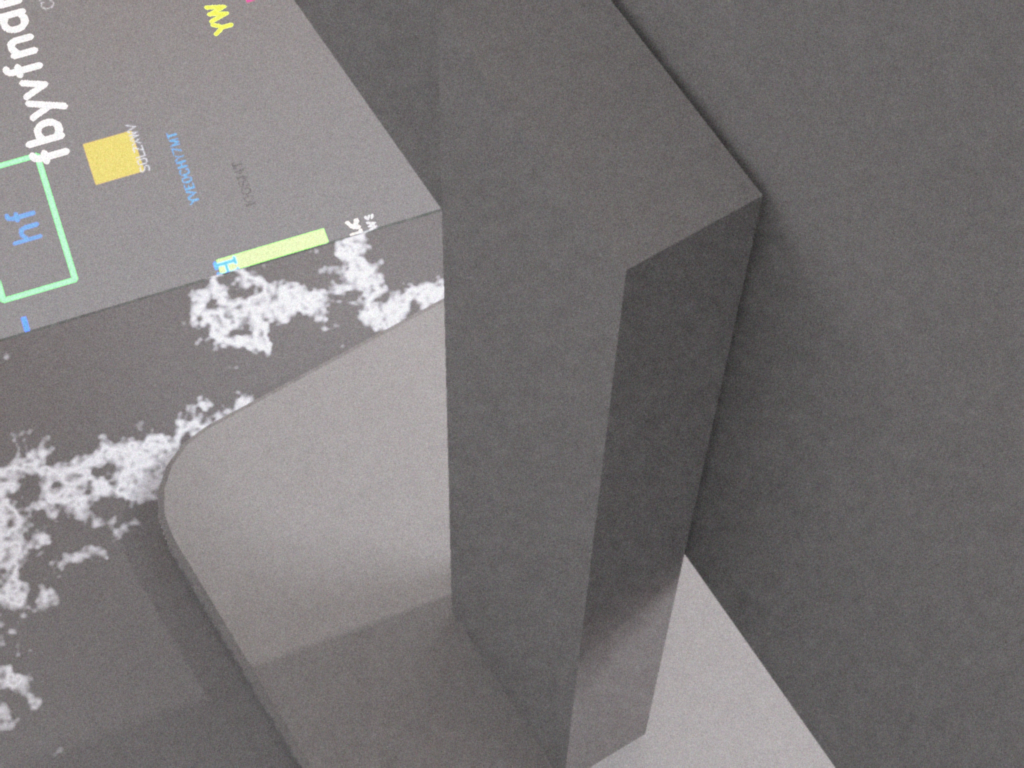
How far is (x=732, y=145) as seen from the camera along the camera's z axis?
0.358m

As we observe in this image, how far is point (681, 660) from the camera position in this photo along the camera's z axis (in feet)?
1.982

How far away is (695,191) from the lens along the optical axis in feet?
1.158

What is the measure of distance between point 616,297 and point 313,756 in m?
0.267

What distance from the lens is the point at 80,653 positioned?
0.613 m

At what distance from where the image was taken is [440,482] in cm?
62.6

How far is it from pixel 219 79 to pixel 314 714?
1006mm

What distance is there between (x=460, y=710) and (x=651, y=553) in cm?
14.2

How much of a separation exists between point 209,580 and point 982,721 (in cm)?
27.8

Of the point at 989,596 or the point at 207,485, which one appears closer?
the point at 989,596

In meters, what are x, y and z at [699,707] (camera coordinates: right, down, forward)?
(0.049, 0.084, 0.598)

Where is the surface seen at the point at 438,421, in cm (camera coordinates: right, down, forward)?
(-2.0, 1.0, 63.4)

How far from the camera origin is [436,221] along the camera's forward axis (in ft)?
2.209

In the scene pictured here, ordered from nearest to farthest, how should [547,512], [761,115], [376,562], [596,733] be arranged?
[761,115], [547,512], [596,733], [376,562]

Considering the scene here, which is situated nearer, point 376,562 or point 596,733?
point 596,733

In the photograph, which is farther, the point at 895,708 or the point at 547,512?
the point at 547,512

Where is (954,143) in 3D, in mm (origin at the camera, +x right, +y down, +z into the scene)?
(56, -31, 294)

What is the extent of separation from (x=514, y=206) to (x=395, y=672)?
0.806 feet

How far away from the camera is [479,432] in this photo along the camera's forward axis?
48.2cm

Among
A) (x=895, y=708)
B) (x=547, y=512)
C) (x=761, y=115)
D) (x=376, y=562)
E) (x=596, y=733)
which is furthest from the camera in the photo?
(x=376, y=562)

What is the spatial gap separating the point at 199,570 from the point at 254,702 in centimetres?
3.8

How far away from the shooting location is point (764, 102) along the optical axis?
1.113 ft

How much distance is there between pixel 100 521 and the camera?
0.630 metres
